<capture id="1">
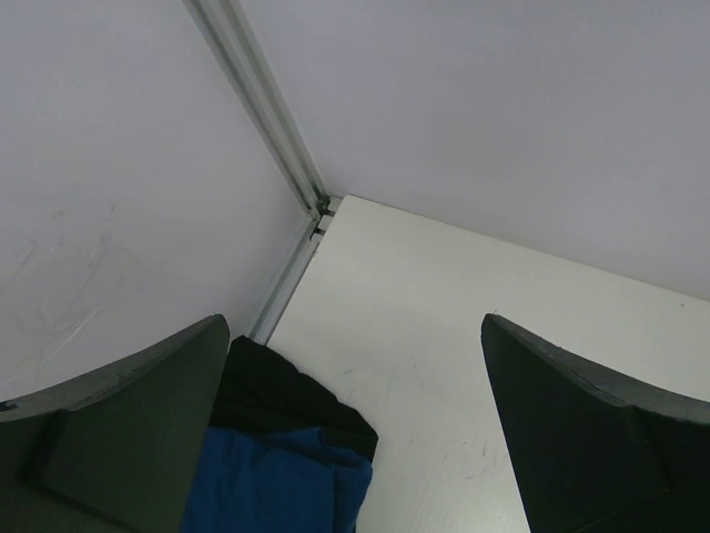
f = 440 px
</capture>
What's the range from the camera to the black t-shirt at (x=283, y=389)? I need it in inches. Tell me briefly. Looks like 18.6 inches.
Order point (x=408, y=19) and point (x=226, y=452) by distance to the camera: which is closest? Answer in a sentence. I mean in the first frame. Pretty sure it's point (x=408, y=19).
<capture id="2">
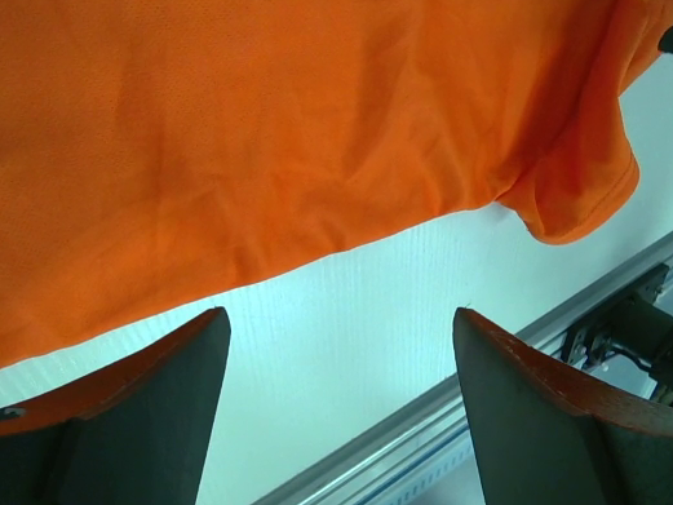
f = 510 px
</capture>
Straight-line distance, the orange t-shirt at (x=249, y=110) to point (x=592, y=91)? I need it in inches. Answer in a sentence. The distance is about 9.0 inches.
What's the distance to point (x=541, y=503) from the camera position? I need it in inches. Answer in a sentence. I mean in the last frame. The depth is 3.3 inches.
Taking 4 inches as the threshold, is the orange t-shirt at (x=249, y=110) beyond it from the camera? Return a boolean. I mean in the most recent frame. true
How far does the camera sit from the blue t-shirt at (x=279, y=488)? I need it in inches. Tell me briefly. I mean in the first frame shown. Somewhere near 14.5 inches.
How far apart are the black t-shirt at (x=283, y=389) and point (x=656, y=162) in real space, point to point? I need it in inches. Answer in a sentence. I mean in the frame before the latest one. That's roughly 15.6 inches.
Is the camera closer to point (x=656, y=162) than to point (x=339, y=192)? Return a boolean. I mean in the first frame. true
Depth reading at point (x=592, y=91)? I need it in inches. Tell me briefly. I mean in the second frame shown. 12.5 inches.
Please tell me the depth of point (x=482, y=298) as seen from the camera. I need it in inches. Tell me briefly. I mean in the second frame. Somewhere near 16.3 inches.
